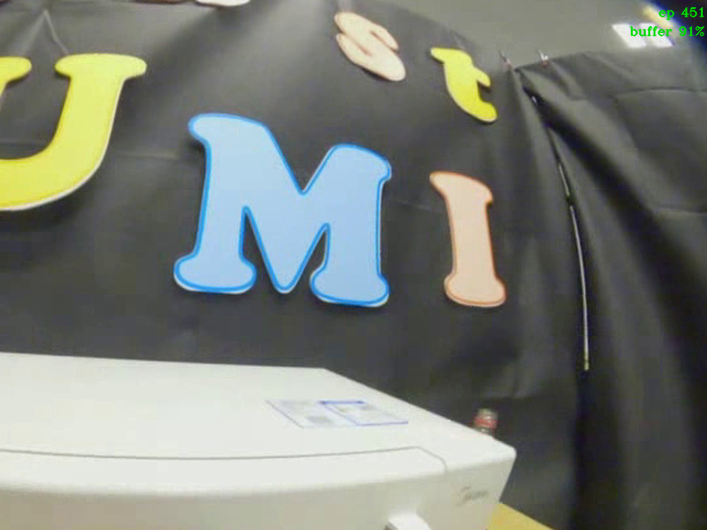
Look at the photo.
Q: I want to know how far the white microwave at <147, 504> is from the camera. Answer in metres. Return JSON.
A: {"result_m": 0.123}
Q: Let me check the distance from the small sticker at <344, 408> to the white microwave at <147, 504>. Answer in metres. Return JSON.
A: {"result_m": 0.199}
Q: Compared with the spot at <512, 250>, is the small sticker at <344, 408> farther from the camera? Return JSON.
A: {"result": false}
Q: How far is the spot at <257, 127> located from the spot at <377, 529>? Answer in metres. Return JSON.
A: {"result_m": 0.659}
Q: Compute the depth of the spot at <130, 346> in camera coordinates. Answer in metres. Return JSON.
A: {"result_m": 0.496}
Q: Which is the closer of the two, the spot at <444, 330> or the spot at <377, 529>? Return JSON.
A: {"result": "spot at <377, 529>"}
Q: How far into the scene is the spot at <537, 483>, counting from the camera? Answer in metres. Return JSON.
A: {"result_m": 0.874}
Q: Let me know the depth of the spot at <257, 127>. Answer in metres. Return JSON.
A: {"result_m": 0.664}
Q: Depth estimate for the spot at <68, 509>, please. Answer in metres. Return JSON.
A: {"result_m": 0.105}
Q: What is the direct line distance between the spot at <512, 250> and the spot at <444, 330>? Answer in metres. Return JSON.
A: {"result_m": 0.340}
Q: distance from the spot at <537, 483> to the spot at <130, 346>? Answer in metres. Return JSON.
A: {"result_m": 1.012}
